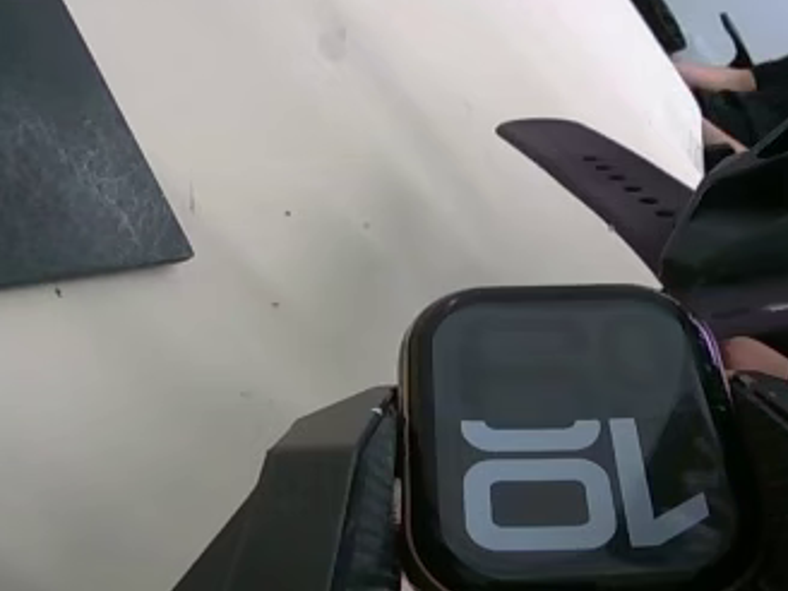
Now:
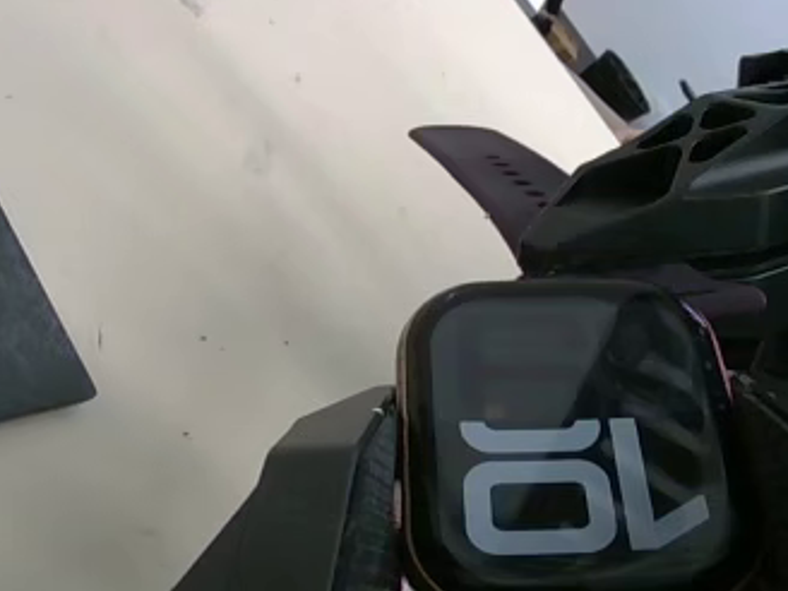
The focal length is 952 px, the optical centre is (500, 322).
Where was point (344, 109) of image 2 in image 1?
[412, 3]
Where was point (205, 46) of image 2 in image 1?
out of view
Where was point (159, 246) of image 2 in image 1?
[244, 120]
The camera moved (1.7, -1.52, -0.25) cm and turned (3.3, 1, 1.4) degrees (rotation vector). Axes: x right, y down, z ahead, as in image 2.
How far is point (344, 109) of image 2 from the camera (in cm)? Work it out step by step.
Match in image 1: (412, 3)
Lens distortion: small
With the camera's turn undone = (412, 3) rotated by (-3.3, -1, -1.4) degrees = (390, 65)
Parallax in x = 390 − 344 = 46 px
Pixels from centre = 390 − 500 = -110 px
Depth = (focal length × move right − pixels from centre × move ahead) / parallax = (952 × 1.7 − (-110) × (-0.25)) / 46 = (1618.4 − 27.5) / 46 = 1590.9 / 46 = 34.6 cm
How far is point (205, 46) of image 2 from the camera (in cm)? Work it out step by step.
Match in image 1: out of view, so can't triangulate
Depth ≈ 29.3 cm
